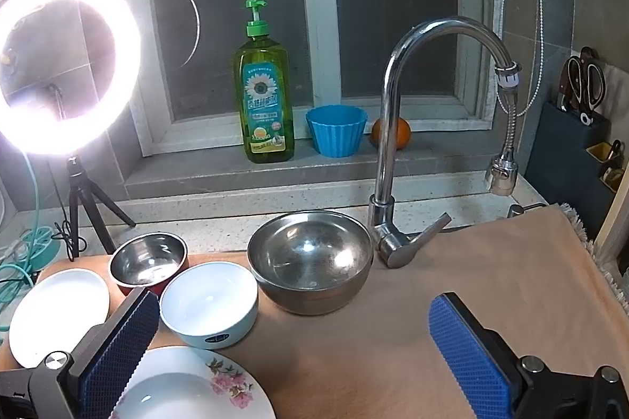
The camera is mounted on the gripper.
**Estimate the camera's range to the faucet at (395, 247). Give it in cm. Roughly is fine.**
40 cm

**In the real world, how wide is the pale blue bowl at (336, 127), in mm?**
92 mm

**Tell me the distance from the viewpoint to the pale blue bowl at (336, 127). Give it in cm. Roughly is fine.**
54 cm

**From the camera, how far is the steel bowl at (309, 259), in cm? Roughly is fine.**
40 cm

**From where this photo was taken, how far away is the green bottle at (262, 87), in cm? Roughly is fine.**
50 cm

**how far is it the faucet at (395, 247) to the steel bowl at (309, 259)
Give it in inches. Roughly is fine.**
4 in

